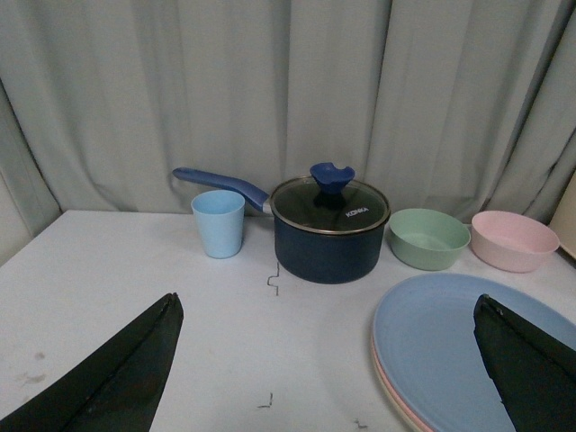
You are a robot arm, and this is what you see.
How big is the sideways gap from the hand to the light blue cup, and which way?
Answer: Something like 10.2 centimetres left.
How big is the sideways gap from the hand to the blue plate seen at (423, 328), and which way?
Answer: Something like 14.9 centimetres right.
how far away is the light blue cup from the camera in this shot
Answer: 51.5 centimetres.
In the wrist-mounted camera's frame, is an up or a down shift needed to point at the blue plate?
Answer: Move the hand down.
